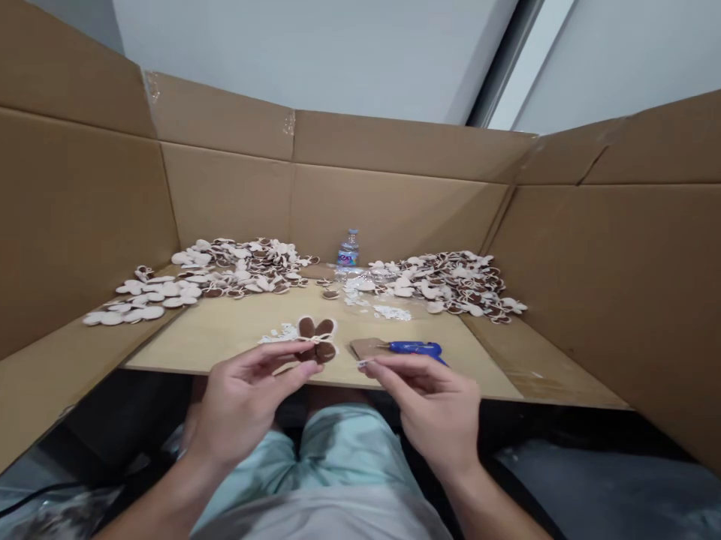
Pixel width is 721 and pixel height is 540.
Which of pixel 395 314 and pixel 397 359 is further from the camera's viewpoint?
pixel 395 314

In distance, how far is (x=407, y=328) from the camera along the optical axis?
55.8cm

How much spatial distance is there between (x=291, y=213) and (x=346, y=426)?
0.774m

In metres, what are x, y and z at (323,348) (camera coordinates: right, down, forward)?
(-0.036, 0.101, 0.227)

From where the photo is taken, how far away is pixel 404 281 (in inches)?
29.90

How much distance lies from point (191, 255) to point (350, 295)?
52.5cm

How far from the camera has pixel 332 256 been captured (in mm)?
926

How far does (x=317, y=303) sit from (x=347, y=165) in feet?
1.985

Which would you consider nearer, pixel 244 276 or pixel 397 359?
pixel 397 359

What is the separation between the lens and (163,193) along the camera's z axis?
0.592m

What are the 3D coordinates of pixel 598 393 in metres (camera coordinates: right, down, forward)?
(0.410, 0.287, 0.465)

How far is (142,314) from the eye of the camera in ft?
1.367

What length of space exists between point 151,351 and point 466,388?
1.544ft

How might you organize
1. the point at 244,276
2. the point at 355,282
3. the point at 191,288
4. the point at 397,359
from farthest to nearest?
1. the point at 355,282
2. the point at 244,276
3. the point at 191,288
4. the point at 397,359

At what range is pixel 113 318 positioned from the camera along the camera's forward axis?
0.396 meters

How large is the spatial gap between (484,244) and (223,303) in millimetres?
886

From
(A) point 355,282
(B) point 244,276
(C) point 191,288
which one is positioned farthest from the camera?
(A) point 355,282

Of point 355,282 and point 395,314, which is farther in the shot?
point 355,282

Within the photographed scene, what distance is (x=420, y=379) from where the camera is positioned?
0.237 m

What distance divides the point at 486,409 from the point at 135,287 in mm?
1008

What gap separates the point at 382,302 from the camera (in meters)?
0.663

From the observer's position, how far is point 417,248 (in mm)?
965

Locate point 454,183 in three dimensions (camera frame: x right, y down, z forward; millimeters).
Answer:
(312, -387, 829)
